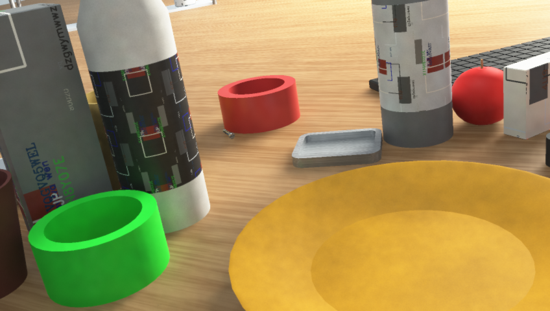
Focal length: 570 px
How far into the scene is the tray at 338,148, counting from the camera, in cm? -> 62.7 centimetres
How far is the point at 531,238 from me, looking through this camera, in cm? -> 40.3 centimetres
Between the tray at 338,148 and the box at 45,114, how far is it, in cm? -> 30.3 centimetres
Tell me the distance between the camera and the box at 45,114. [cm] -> 47.5 centimetres
